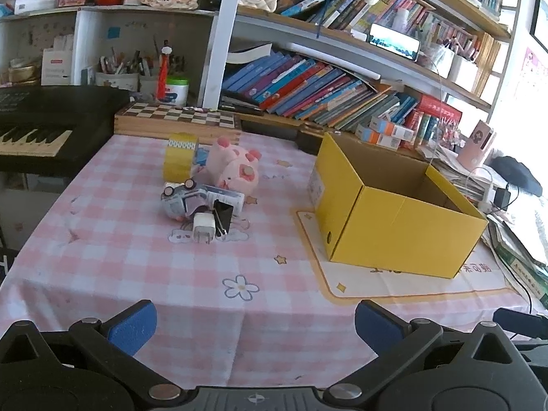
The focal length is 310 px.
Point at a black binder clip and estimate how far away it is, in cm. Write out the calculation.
Location: (223, 214)
Opposite edges: (217, 237), (224, 202)
Apparent size = √((224 − 217)² + (237 − 202)²) = 36 px
Physical size ≈ 4.7 cm
Distance = focal length × physical size ÷ apparent size = 310 × 4.7 ÷ 36 = 40.5 cm
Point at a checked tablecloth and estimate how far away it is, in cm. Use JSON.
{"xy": [134, 252], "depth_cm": 34.2}
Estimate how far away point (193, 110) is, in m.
0.707
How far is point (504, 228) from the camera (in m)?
0.580
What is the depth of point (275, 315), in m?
0.319
